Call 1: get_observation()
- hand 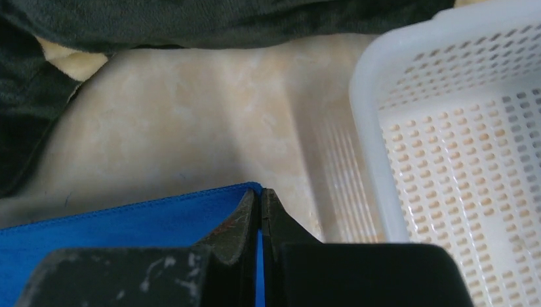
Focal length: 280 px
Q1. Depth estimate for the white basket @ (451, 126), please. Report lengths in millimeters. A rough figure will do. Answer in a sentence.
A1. The distance between the lens and the white basket @ (451, 126) is 261 mm.

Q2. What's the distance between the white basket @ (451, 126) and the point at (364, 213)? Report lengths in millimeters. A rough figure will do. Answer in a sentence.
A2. The vector from the white basket @ (451, 126) to the point at (364, 213) has a length of 115 mm.

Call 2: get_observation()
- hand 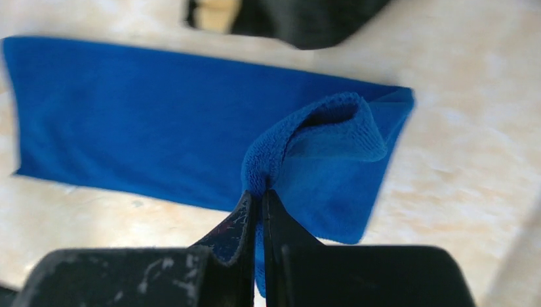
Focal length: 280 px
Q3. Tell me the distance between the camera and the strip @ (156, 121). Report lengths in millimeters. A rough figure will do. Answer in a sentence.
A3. The z-distance from the camera to the strip @ (156, 121) is 285 mm.

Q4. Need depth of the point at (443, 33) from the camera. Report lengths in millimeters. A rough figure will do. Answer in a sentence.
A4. The point at (443, 33) lies at roughly 252 mm from the camera.

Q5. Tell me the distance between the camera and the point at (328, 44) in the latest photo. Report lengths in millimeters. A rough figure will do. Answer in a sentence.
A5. Relative to the camera, the point at (328, 44) in the latest photo sits at a depth of 226 mm.

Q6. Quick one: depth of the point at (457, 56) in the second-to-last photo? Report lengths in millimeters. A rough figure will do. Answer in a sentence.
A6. Judging by eye, the point at (457, 56) in the second-to-last photo is 190 mm from the camera.

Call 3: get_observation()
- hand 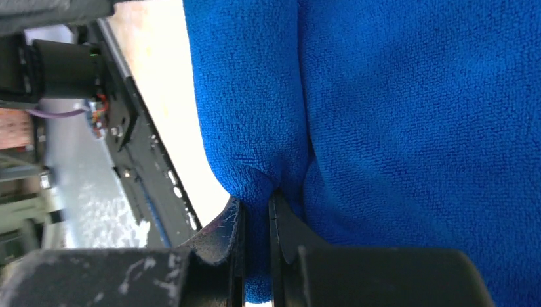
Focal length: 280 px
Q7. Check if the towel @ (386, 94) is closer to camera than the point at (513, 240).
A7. No.

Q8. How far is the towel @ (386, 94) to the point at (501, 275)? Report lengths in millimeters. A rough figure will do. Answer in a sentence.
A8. Between the towel @ (386, 94) and the point at (501, 275), the distance is 74 mm.

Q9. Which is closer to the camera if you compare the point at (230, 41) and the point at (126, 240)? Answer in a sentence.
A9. From the camera's viewpoint, the closer of the point at (230, 41) and the point at (126, 240) is the point at (230, 41).

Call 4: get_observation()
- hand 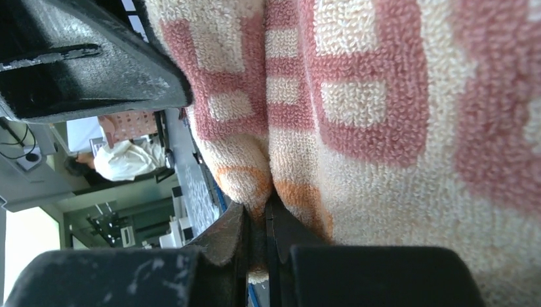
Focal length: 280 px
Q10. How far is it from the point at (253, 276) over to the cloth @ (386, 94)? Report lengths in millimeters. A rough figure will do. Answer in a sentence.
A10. The distance of the point at (253, 276) from the cloth @ (386, 94) is about 91 mm.

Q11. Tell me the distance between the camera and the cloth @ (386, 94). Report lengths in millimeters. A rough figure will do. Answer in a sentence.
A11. The cloth @ (386, 94) lies at roughly 69 mm from the camera.

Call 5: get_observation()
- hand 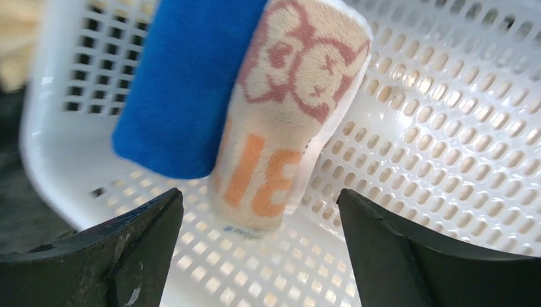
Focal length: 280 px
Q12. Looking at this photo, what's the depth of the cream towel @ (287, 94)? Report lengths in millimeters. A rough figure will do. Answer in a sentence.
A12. Seen from the camera, the cream towel @ (287, 94) lies at a depth of 146 mm.

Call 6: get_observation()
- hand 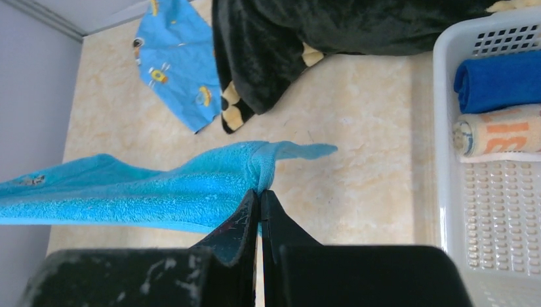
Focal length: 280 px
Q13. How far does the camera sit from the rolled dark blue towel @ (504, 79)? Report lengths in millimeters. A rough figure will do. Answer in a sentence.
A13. In this image, the depth of the rolled dark blue towel @ (504, 79) is roughly 341 mm.

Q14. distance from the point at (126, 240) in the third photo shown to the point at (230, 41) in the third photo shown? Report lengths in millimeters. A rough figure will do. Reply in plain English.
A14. Straight-line distance, the point at (126, 240) in the third photo shown to the point at (230, 41) in the third photo shown: 348 mm.

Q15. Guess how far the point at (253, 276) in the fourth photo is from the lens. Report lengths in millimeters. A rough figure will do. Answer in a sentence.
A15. Seen from the camera, the point at (253, 276) in the fourth photo lies at a depth of 120 mm.

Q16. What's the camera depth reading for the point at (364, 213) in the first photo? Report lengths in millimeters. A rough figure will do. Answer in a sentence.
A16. From the lens, the point at (364, 213) in the first photo is about 259 mm away.

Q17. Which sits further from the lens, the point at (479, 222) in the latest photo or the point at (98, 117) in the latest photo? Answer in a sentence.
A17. Checking the point at (98, 117) in the latest photo against the point at (479, 222) in the latest photo, the farther from the camera turns out to be the point at (98, 117) in the latest photo.

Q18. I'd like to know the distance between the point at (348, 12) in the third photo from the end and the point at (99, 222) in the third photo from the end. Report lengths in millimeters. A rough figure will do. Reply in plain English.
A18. Straight-line distance, the point at (348, 12) in the third photo from the end to the point at (99, 222) in the third photo from the end: 4929 mm.

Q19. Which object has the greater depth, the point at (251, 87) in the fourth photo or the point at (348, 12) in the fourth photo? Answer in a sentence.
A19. Of the pair the point at (251, 87) in the fourth photo and the point at (348, 12) in the fourth photo, the one farther out is the point at (251, 87) in the fourth photo.

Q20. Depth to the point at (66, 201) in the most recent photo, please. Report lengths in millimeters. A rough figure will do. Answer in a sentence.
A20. The scene depth at the point at (66, 201) in the most recent photo is 200 mm.

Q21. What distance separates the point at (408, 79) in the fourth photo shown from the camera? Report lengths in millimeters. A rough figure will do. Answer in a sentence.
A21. The distance from the camera to the point at (408, 79) in the fourth photo shown comes out to 64 mm.

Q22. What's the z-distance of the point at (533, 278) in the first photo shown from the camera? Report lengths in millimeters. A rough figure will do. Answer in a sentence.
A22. The scene depth at the point at (533, 278) in the first photo shown is 252 mm.

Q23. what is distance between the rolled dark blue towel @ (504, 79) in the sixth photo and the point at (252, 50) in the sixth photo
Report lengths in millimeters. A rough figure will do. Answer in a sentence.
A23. The real-world distance between the rolled dark blue towel @ (504, 79) in the sixth photo and the point at (252, 50) in the sixth photo is approximately 344 mm.

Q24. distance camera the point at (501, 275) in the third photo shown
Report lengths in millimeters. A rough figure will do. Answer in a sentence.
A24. The range from the camera to the point at (501, 275) in the third photo shown is 94 mm.

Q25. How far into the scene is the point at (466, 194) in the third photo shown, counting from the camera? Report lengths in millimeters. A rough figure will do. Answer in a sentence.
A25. The estimated depth of the point at (466, 194) in the third photo shown from the camera is 99 mm.

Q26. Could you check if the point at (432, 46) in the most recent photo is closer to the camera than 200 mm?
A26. No.

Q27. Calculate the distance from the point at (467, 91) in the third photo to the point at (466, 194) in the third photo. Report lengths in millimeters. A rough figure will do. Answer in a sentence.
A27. Taking depth into account, the point at (467, 91) in the third photo and the point at (466, 194) in the third photo are 36 mm apart.

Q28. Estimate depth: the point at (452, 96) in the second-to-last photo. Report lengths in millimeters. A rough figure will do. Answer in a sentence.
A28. From the lens, the point at (452, 96) in the second-to-last photo is about 178 mm away.

